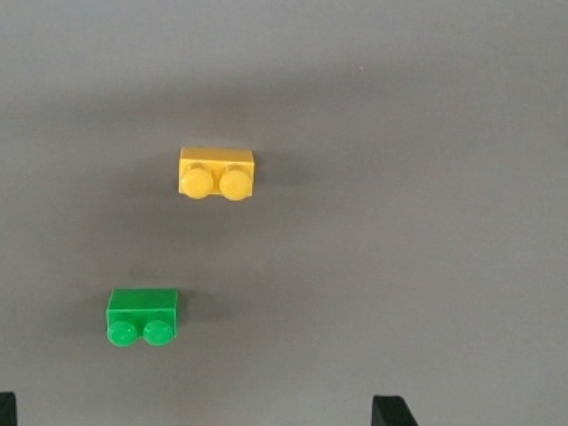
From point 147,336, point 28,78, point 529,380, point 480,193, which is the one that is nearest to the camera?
point 28,78

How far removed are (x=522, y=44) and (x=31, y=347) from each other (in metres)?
0.537

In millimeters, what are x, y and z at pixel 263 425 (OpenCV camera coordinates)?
(-23, 226, 655)

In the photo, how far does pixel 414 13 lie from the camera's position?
0.510 metres

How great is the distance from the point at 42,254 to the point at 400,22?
0.382 m

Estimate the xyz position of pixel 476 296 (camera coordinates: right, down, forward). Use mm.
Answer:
(192, 83, 627)

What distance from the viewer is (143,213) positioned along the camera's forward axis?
1.792ft

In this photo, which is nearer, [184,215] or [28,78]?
[28,78]

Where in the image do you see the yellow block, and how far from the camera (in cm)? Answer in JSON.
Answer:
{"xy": [218, 174], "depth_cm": 49.8}

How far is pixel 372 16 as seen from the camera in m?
0.506

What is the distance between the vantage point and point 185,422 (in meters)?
0.642

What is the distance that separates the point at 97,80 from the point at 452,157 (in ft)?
1.066

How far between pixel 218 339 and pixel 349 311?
13.3cm

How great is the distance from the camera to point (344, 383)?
0.647 m

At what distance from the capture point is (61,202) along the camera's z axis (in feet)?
1.744

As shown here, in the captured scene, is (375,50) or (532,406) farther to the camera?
(532,406)

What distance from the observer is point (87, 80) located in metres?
0.494

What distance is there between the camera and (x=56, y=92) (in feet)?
1.622

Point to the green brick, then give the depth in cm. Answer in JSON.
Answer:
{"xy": [145, 317], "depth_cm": 54.3}
